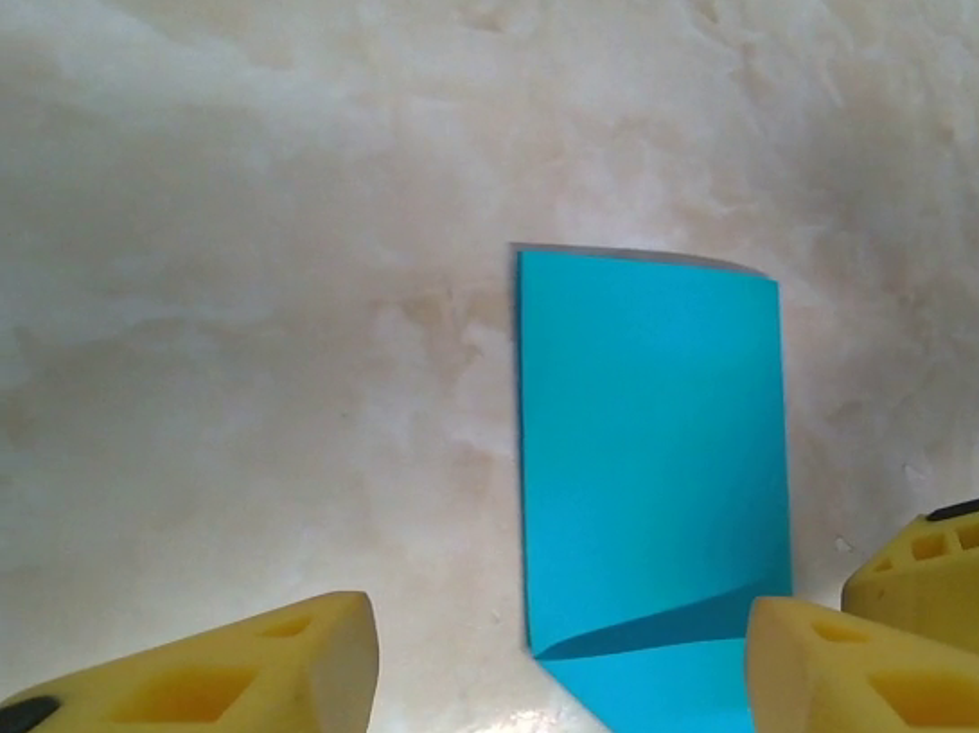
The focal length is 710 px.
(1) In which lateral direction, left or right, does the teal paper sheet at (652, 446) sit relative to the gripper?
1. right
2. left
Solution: 1
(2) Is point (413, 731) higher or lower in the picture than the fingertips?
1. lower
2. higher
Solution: 1
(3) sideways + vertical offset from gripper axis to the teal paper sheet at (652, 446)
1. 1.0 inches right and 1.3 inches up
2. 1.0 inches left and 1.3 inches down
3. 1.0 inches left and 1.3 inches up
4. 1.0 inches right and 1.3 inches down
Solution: 4
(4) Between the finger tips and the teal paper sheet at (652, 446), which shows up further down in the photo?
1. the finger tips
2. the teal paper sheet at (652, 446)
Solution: 1
